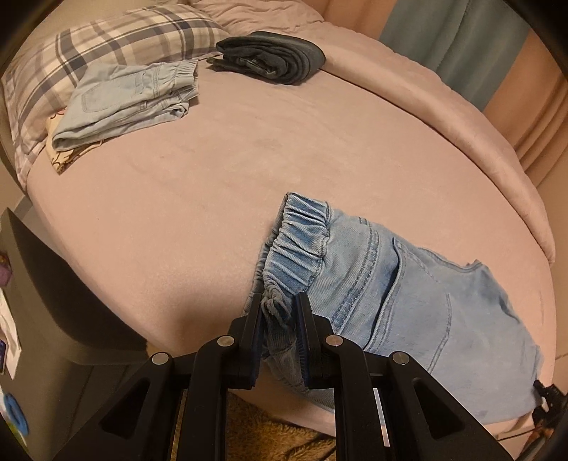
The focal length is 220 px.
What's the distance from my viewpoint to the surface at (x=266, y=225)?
It's roughly 7.6 inches from the lens.
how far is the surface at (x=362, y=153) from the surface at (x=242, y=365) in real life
~12.0 inches
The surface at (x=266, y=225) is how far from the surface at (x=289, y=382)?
5.1 inches
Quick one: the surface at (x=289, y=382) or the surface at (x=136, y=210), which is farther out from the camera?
The surface at (x=136, y=210) is further away.
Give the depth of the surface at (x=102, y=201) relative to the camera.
6.7 inches.
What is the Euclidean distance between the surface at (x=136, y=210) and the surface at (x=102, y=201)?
About 2.1 inches.
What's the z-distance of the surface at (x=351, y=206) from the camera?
Estimated at 8.9 inches.
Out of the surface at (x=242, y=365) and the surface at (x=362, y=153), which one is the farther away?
The surface at (x=362, y=153), by depth.
